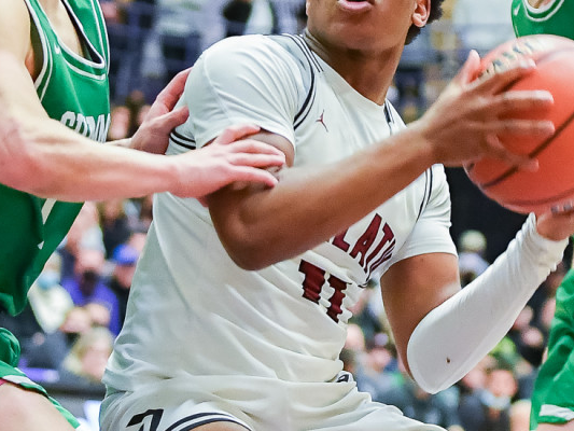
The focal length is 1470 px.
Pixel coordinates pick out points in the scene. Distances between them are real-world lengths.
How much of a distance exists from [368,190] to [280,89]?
532 mm

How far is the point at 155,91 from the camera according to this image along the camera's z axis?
1421cm

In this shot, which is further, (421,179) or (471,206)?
(471,206)

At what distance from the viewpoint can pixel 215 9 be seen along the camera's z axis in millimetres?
19215

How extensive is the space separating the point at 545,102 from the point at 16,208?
1.14 meters

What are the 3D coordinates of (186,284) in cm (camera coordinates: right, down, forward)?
(-22, 15, 325)

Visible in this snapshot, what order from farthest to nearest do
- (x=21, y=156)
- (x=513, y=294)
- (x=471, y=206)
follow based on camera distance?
(x=471, y=206), (x=513, y=294), (x=21, y=156)

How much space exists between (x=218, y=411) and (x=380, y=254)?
25.4 inches

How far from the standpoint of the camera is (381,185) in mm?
2775

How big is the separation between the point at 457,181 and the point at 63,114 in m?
10.4

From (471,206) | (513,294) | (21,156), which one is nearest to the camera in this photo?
(21,156)

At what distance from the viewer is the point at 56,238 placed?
3.35 m

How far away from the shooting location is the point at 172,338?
3.21 m

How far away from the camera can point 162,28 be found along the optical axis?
1462 cm

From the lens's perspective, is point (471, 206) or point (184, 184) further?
point (471, 206)

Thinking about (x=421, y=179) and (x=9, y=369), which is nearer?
(x=9, y=369)

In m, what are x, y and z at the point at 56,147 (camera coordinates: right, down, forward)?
(-0.44, -0.13, 2.79)

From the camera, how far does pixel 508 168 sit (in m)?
3.00

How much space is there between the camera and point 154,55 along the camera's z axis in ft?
48.2

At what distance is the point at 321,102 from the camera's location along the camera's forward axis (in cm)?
335

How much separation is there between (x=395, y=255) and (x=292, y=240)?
2.82 feet

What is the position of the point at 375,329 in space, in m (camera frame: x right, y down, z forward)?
(0.72, 0.93, 12.02)

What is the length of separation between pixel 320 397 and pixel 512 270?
20.1 inches
